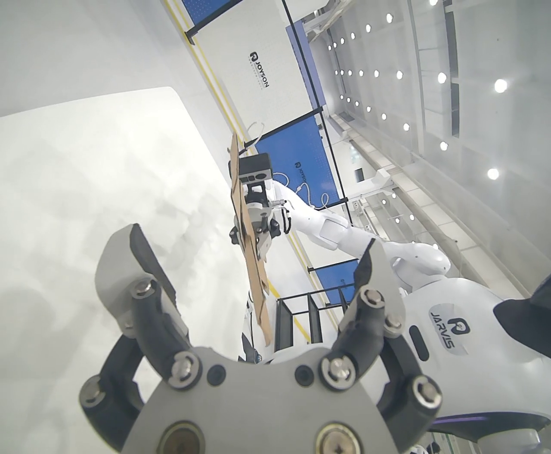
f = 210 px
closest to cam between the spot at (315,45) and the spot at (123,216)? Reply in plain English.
Closer: the spot at (123,216)
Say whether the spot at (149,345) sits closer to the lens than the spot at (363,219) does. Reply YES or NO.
YES
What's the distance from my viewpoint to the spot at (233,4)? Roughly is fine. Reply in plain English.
The depth is 2.0 m.
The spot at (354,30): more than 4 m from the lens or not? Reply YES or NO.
YES
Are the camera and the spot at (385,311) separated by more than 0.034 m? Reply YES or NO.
YES
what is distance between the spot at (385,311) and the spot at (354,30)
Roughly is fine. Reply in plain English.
Around 7.6 m.
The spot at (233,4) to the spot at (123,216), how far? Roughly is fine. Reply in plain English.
It comes to 3.0 m.
